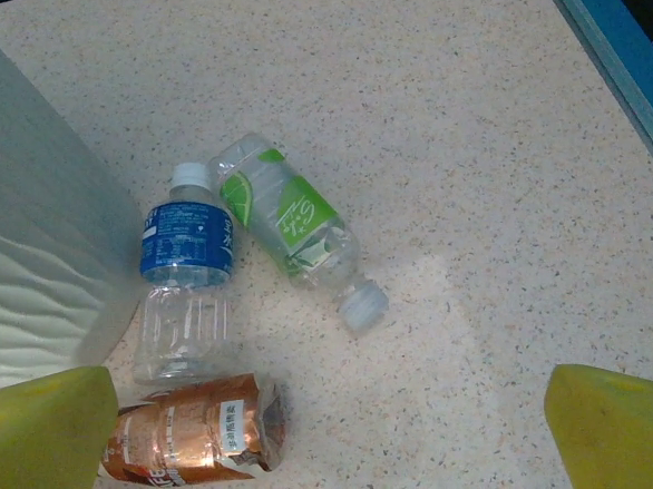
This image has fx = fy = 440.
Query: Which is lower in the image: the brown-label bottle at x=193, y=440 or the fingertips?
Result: the brown-label bottle at x=193, y=440
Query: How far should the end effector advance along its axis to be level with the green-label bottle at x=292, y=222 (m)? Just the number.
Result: 0.196
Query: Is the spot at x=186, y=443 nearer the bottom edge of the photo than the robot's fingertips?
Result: yes
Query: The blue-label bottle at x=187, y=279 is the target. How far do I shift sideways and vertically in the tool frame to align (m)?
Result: left: 0.091, then down: 0.087
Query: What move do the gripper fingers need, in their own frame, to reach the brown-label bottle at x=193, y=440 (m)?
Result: left: 0.075, then down: 0.146, then forward: 0.098
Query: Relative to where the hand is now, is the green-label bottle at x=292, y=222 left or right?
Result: left
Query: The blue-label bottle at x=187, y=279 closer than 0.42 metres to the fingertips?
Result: yes
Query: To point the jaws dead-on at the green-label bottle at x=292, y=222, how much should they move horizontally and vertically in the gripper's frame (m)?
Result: left: 0.023, then down: 0.055
